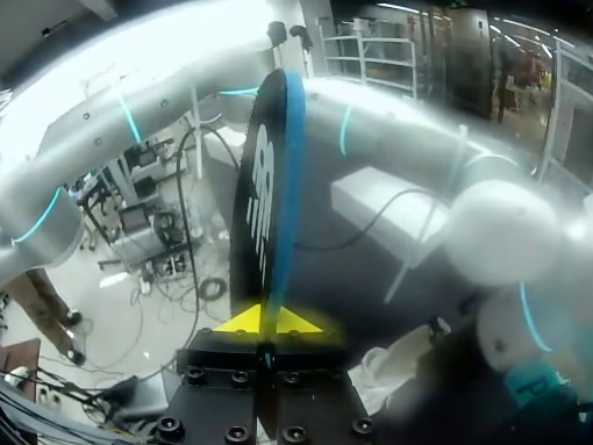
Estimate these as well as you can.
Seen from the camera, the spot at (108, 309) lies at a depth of 144.7 cm.
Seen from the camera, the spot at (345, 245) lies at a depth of 73.2 cm.
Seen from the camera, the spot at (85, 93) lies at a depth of 113.8 cm.
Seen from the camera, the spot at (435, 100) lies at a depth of 284.1 cm.
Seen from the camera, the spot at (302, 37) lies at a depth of 375.2 cm.
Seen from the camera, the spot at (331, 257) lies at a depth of 70.6 cm.
